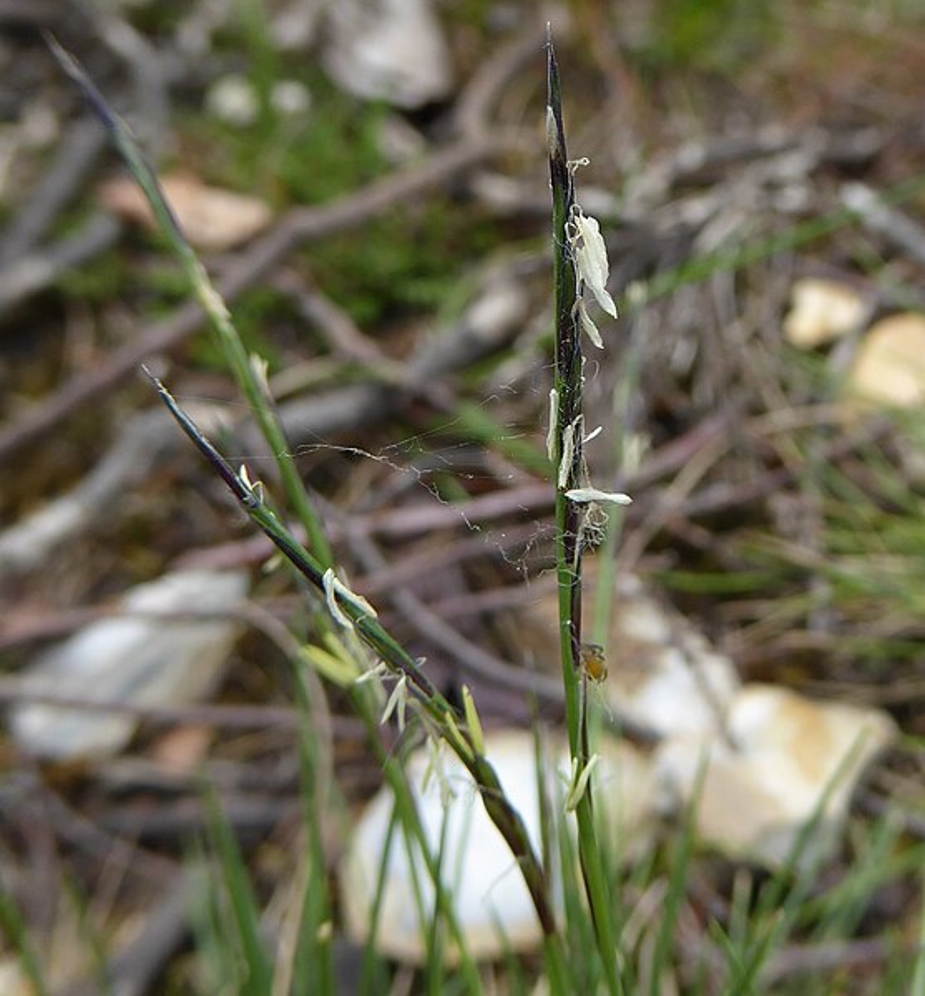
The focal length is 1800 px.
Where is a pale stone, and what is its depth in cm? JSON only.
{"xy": [477, 847], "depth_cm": 16.2}
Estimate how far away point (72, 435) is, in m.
0.204
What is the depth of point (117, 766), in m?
0.182
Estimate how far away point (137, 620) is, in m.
0.179
